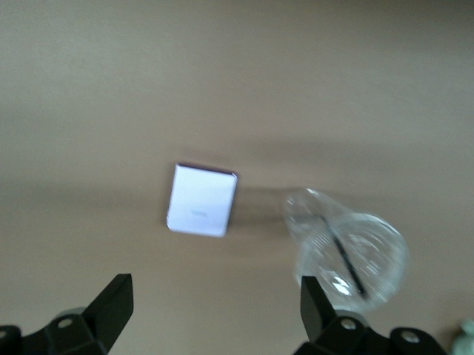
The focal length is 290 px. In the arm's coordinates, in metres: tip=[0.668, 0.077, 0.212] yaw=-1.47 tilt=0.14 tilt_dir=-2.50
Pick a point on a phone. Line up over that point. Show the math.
Phone: at (201, 201)
Spot straight below the gripper: (217, 188)
Gap right in the image ~ -0.020 m
Gap up in the image ~ -0.017 m
Image right, in the arm's axes = (cos(yaw), sin(yaw)) = (cos(-1.47), sin(-1.47)) = (0.101, -0.995)
Image up, in the arm's axes = (-sin(yaw), cos(yaw)) = (0.995, 0.101)
Move = gap right * image right + gap up * image up = -0.020 * (0.101, -0.995) + (-0.017) * (0.995, 0.101) = (-0.019, 0.018) m
Goal = tip + move = (0.668, 0.077) + (-0.019, 0.018) = (0.649, 0.095) m
Distance to move = sqrt((-0.019)**2 + 0.018**2) = 0.026 m
Lined up to begin with (within 0.02 m)? 0.026 >= 0.02, so no
